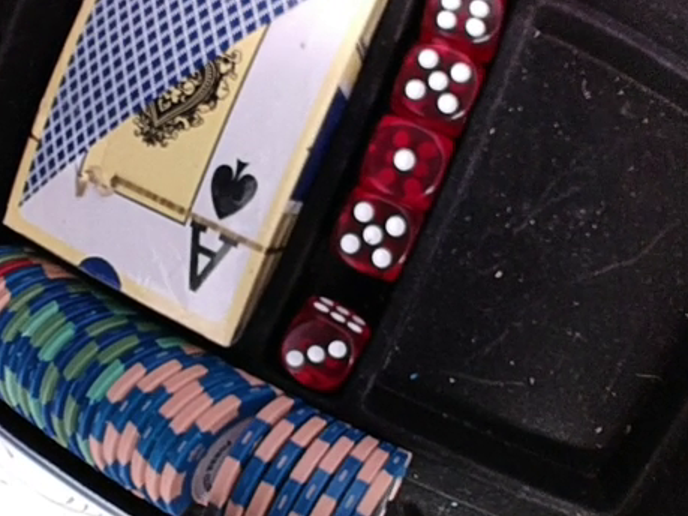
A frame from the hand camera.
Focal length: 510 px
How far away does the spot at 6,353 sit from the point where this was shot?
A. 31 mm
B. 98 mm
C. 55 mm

B

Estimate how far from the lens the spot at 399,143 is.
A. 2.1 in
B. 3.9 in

B

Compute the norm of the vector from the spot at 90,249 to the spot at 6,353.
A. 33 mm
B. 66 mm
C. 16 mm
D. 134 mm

A

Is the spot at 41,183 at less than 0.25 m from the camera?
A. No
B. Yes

B

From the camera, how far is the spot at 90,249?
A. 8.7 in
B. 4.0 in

B

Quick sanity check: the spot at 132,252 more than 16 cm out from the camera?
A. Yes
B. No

B

